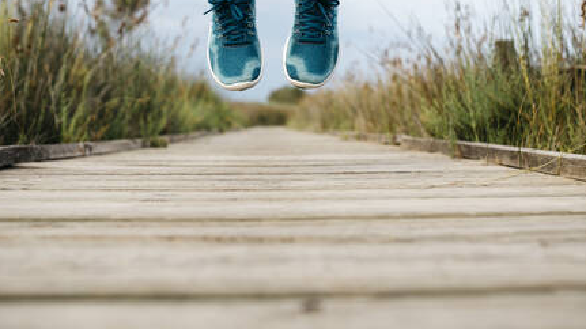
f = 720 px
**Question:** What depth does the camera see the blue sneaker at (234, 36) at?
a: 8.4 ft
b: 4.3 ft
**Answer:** b: 4.3 ft

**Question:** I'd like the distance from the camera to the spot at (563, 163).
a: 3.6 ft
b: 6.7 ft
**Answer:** a: 3.6 ft

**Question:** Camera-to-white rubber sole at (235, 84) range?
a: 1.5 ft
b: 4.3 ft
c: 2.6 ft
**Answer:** b: 4.3 ft

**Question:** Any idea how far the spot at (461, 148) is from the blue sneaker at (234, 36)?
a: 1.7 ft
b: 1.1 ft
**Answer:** a: 1.7 ft

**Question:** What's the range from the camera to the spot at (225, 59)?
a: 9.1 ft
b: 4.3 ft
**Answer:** b: 4.3 ft

